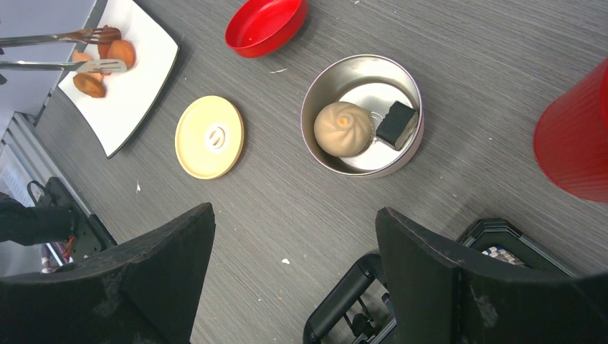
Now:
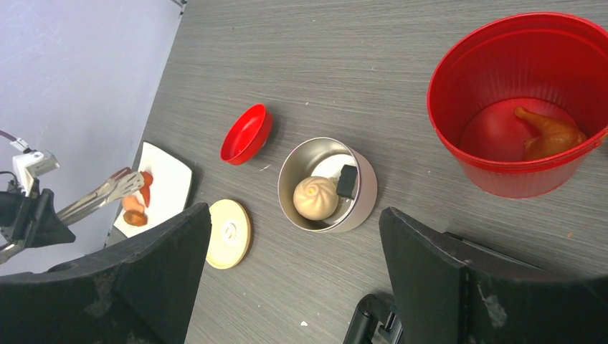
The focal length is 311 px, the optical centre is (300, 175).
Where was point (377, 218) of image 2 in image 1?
[407, 173]
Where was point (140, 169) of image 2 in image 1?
[104, 21]
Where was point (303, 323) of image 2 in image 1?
[285, 260]
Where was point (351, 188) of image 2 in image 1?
[398, 133]
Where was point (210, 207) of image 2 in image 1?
[195, 101]
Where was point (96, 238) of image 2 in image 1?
[32, 93]
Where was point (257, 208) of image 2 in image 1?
[257, 119]
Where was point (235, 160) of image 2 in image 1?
[243, 51]
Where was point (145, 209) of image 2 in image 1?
[105, 78]
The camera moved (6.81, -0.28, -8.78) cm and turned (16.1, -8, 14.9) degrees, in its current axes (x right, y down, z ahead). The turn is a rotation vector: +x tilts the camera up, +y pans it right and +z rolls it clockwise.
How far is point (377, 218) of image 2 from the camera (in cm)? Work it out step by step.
Same point in image 1: (407, 173)
Lens distortion: small
With the camera's turn undone = (407, 173) rotated by (-16.1, 8, -14.9) degrees = (469, 228)
Shift in x = 469 - 377 = 92 px
Pixels from centre = 469 - 300 = 169 px
Depth = (focal length * move right - pixels from centre * move ahead) / shift = (311 * 6.81 - 169 * (-8.78)) / 92 = (2117.91 - (-1483.82)) / 92 = 3601.73 / 92 = 39.1 cm
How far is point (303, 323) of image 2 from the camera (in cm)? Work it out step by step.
Same point in image 1: (285, 260)
Lens distortion: small
With the camera's turn undone = (285, 260) rotated by (-16.1, 8, -14.9) degrees = (367, 360)
Shift in x = 367 - 303 = 64 px
Pixels from centre = 367 - 300 = 67 px
Depth = (focal length * move right - pixels from centre * move ahead) / shift = (311 * 6.81 - 67 * (-8.78)) / 64 = (2117.91 - (-588.26)) / 64 = 2706.17 / 64 = 42.3 cm
